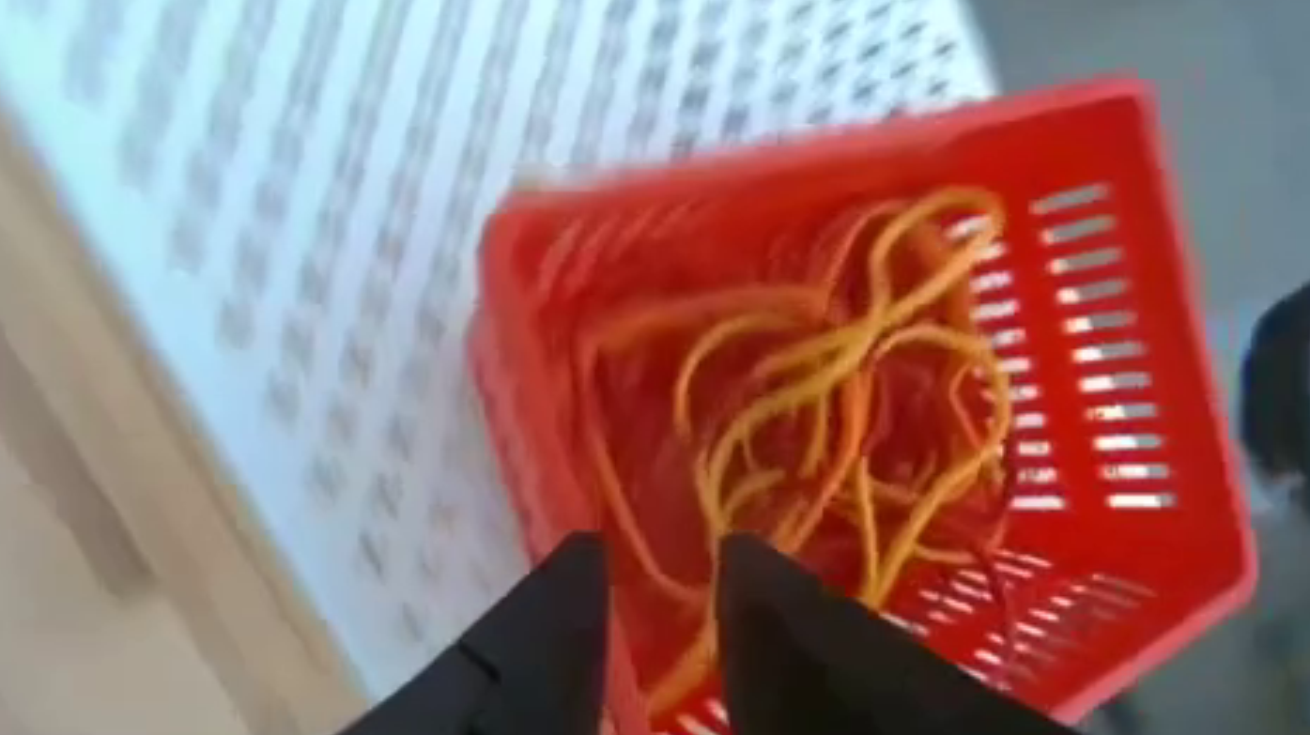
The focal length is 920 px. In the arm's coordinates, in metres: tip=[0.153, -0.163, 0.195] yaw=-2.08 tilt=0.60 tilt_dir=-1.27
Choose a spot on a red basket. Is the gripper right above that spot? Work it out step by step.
Red basket: at (1105, 353)
Going straight down, the gripper lands at: (482, 530)
Error right in the picture ~ 0.131 m
Error up in the picture ~ 0.039 m
Picture right, in the arm's axes = (cos(yaw), sin(yaw)) = (cos(-2.08), sin(-2.08)) = (-0.487, -0.873)
Picture up, in the arm's axes = (-sin(yaw), cos(yaw)) = (0.873, -0.487)
Move = error right * picture right + error up * picture up = 0.131 * (-0.487, -0.873) + 0.039 * (0.873, -0.487) = (-0.030, -0.133) m
Goal = tip + move = (0.153, -0.163) + (-0.030, -0.133) = (0.123, -0.296) m
Length of the move = sqrt((-0.030)**2 + (-0.133)**2) = 0.136 m
Lined up (within 0.02 m)? 0.136 >= 0.02, so no
